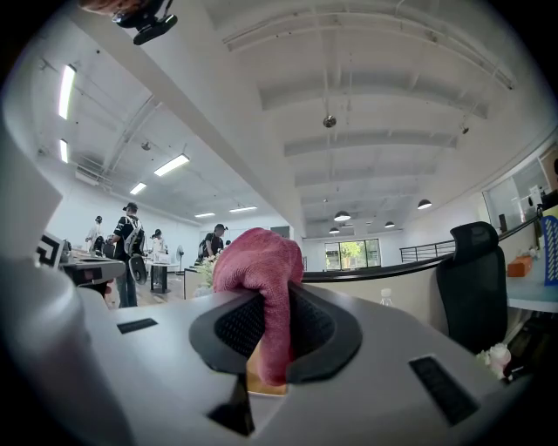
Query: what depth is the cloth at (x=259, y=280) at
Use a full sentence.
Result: The cloth at (x=259, y=280) sits 0.09 metres from the camera.
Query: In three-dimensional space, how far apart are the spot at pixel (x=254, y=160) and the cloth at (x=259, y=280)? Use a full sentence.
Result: The Euclidean distance from the spot at pixel (x=254, y=160) to the cloth at (x=259, y=280) measures 1.86 metres.
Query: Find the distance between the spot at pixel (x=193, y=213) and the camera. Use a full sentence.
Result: The z-distance from the camera to the spot at pixel (x=193, y=213) is 6.00 metres.
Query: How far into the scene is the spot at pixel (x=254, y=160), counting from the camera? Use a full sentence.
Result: The camera is separated from the spot at pixel (x=254, y=160) by 1.70 metres.
